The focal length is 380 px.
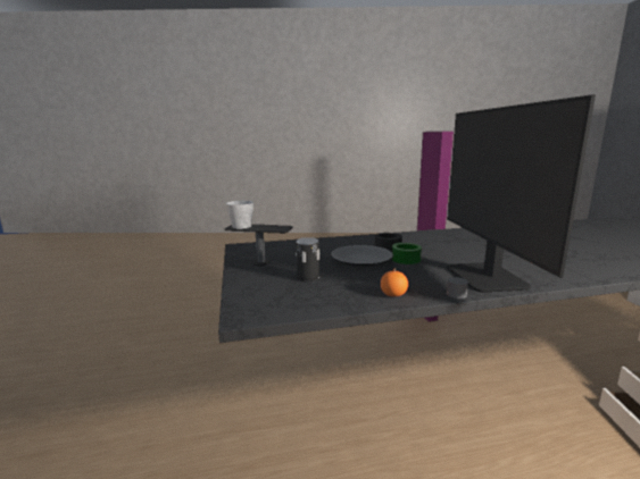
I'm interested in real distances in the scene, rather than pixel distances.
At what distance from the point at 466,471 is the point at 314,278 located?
0.934 m

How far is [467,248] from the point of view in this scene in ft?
4.719

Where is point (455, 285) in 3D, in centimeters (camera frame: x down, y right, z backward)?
(12.2, 35.9, -98.6)

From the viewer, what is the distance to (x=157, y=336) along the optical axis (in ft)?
7.654

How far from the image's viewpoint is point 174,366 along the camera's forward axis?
2025 mm

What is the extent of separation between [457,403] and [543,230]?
113.1 cm

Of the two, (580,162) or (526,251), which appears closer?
(580,162)

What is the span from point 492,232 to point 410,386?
3.407 feet

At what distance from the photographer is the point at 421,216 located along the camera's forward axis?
2437 mm

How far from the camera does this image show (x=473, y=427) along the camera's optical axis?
154.1 cm

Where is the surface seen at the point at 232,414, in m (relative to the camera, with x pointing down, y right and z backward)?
(0.771, -0.381, -1.654)

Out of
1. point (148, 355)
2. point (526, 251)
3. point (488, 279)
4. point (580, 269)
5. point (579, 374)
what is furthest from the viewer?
point (148, 355)

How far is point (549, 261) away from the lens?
843 mm

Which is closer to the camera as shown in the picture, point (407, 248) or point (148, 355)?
point (407, 248)

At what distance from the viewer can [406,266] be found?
1247 millimetres

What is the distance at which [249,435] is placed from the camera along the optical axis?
153.6 centimetres

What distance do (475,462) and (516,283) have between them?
0.773 m
